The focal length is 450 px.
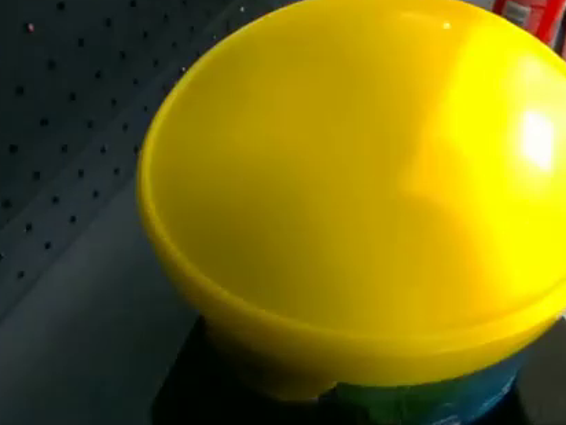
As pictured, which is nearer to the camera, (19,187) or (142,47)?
(19,187)

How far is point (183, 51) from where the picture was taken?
1.364ft

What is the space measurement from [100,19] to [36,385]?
0.807 feet

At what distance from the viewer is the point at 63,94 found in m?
0.324

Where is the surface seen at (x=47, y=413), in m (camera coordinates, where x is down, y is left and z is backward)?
(0.121, 0.140, -0.287)

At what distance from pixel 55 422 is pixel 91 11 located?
264 mm

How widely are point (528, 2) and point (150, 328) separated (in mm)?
426

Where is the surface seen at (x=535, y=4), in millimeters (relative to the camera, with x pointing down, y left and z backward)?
(-194, -235, -394)

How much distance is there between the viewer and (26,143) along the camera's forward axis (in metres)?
0.312

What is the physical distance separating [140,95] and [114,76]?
0.109 feet

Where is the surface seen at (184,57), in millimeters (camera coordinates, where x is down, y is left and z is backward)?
(-141, 87, -420)

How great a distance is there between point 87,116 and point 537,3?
40.1 cm

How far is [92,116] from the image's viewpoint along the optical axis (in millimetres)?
351

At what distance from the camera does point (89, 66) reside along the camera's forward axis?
1.101ft

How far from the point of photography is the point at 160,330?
1.012 feet

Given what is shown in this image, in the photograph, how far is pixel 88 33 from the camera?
32.6 cm

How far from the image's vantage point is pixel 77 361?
30.4cm

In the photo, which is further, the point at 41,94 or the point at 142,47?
the point at 142,47

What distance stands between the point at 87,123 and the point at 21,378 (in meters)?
0.178

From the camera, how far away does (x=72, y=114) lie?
33.5 cm
